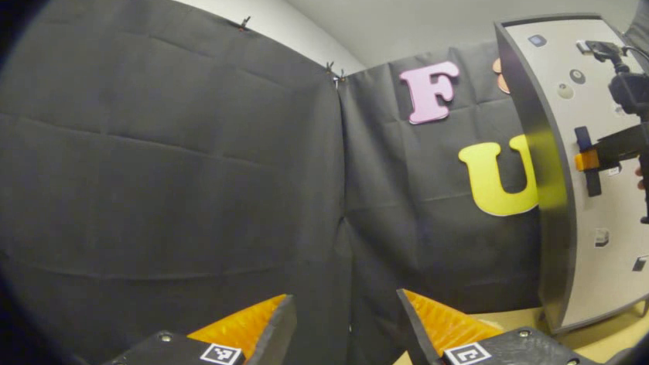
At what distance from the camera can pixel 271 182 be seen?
0.844 m

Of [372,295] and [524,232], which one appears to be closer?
[524,232]

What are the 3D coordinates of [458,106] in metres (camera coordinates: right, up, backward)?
(0.537, 0.347, -0.850)

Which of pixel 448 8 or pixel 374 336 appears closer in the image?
pixel 374 336

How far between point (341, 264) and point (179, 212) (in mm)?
667

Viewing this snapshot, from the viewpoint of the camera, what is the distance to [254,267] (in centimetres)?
72.3

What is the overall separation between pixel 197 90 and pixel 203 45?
0.221 metres

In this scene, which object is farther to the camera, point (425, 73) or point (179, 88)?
point (425, 73)

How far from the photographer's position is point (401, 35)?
2.092 metres

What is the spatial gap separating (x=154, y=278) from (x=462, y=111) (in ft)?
3.969

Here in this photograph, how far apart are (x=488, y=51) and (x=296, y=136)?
99.2 centimetres

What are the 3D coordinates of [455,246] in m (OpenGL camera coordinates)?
(0.464, -0.268, -0.776)

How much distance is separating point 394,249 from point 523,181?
56.7 centimetres

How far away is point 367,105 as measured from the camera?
1082 mm

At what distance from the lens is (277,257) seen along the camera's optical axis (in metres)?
0.794

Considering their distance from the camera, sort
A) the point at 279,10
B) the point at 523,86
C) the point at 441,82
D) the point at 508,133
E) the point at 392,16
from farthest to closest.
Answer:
the point at 392,16
the point at 279,10
the point at 441,82
the point at 508,133
the point at 523,86

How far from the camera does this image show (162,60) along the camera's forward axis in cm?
55.6

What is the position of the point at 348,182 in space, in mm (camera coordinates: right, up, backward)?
(102, -2, -1047)

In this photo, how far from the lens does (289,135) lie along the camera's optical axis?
94.9 centimetres

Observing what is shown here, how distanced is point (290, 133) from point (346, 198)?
0.388 metres

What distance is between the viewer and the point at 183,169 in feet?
2.017

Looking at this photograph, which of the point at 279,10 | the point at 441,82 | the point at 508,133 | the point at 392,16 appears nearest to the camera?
the point at 508,133

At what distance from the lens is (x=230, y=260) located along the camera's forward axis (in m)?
0.669
